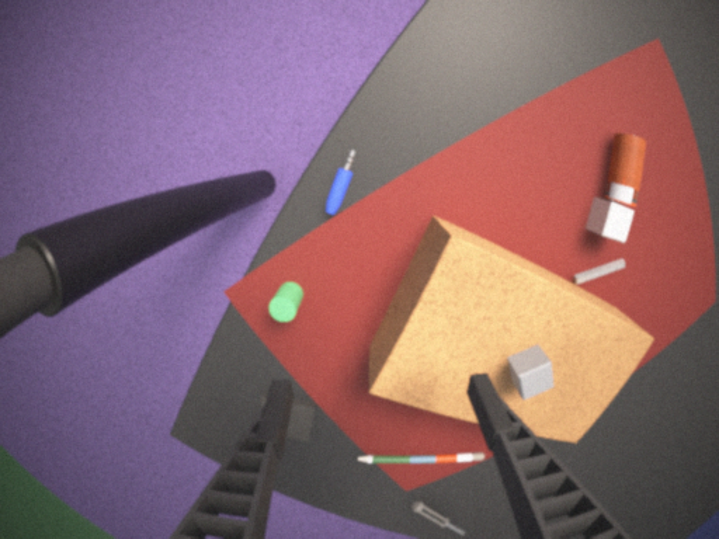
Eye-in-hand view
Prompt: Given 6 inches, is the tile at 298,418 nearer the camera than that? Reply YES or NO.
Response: NO

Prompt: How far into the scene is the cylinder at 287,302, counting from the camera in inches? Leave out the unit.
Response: 8.5

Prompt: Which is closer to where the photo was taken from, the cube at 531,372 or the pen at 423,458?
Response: cube

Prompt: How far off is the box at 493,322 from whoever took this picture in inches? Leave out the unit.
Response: 7.1

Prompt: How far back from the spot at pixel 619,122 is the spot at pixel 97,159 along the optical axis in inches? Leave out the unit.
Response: 30.1

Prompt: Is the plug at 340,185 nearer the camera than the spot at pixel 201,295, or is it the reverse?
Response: plug at 340,185

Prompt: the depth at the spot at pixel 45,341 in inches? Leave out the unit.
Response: 49.8

